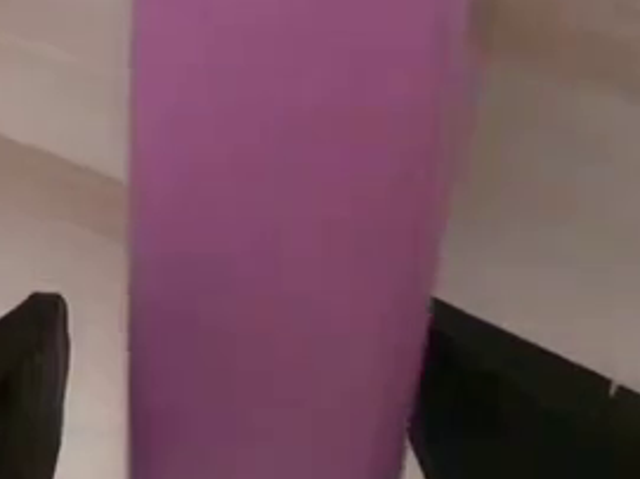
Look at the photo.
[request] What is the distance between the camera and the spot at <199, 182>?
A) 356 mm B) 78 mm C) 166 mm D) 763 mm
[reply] B
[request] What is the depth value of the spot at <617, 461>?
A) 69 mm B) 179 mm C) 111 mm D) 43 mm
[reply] A
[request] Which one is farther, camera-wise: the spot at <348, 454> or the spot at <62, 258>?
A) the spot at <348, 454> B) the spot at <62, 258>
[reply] B
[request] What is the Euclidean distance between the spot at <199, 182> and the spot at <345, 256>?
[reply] 17 mm
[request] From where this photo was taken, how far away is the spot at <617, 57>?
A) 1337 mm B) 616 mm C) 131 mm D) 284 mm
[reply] C
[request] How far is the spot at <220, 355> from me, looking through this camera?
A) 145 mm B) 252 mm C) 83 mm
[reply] C
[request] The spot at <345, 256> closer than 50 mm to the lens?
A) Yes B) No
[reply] B
